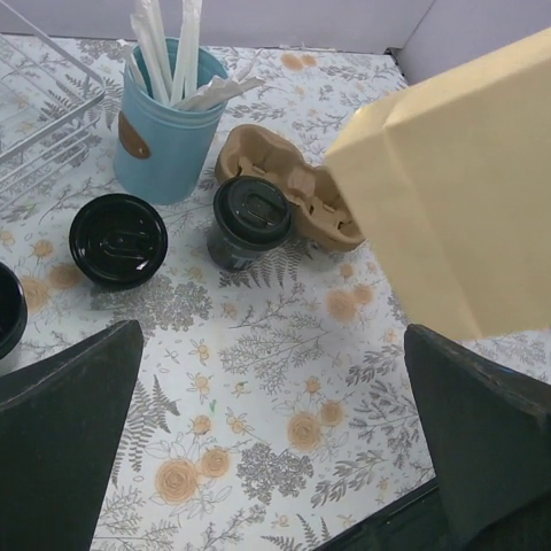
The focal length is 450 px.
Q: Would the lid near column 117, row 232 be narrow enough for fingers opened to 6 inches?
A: yes
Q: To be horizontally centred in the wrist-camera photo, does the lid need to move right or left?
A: right
